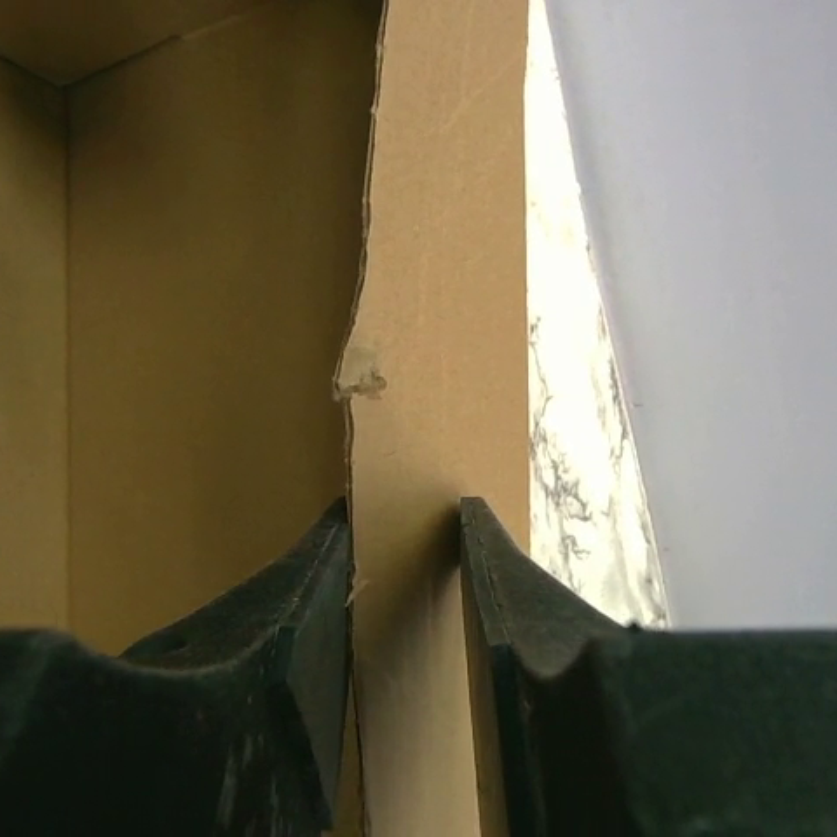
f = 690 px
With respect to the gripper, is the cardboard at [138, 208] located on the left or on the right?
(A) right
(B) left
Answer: B
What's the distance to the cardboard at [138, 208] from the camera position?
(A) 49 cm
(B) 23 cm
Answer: B
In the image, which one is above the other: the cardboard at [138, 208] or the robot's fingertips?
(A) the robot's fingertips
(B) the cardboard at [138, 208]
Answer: B
